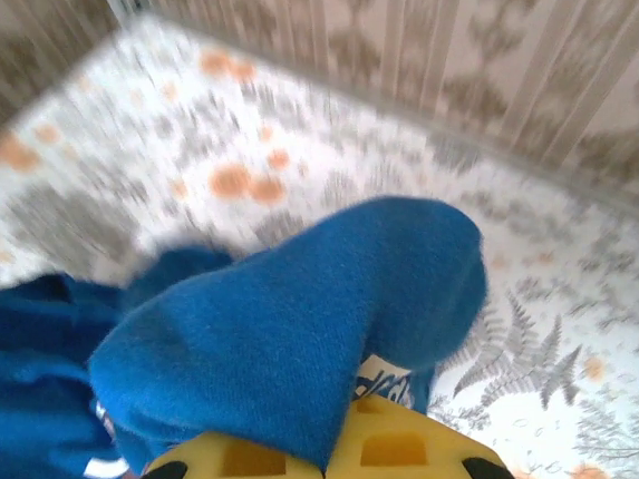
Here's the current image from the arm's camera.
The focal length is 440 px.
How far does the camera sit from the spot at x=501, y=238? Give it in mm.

In this image, the depth of the spot at x=501, y=238 is roughly 394 mm.

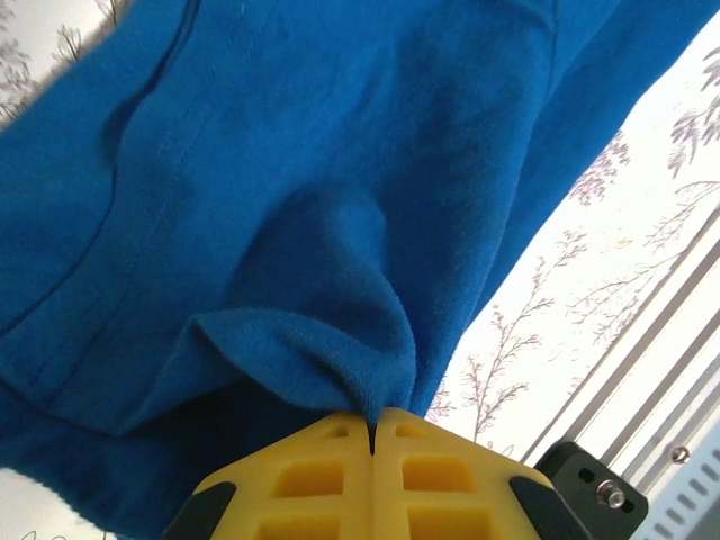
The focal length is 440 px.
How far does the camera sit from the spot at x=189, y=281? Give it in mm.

In this image, the depth of the spot at x=189, y=281 is roughly 149 mm.

